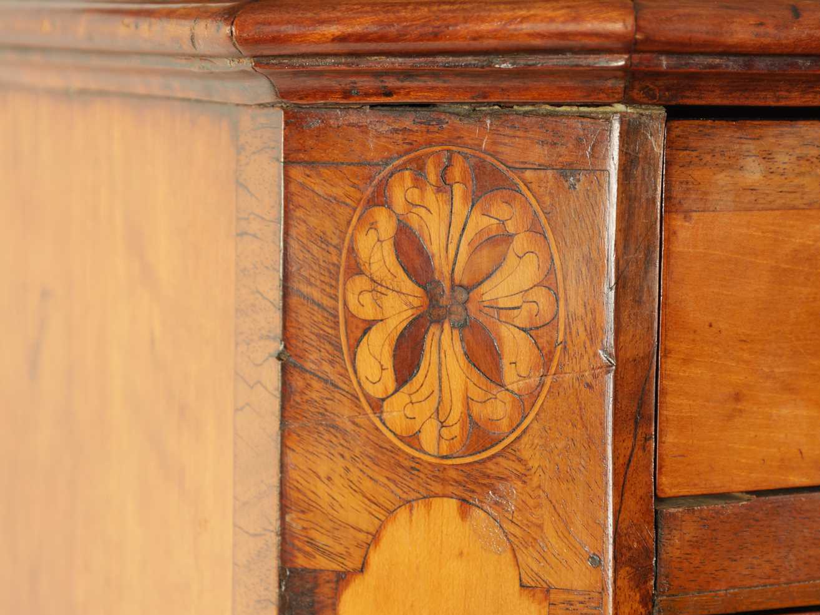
Measured from the camera, the oval marquetry medallion seen at column 451, row 305 is 40.0 centimetres away.
The image puts the point at column 60, row 2 at a depth of 44.1 centimetres.
Along the camera's viewing axis, the point at column 555, row 331 is 39.8 centimetres out.
As the crow flies, the point at column 135, row 479 to the point at column 555, row 331 is 14.9 centimetres.
Of the point at column 615, row 157 and the point at column 135, row 479, the camera is farther from the point at column 135, row 479.
Going straight from the oval marquetry medallion seen at column 451, row 305 to the point at column 615, row 157 covers 5.9 centimetres.
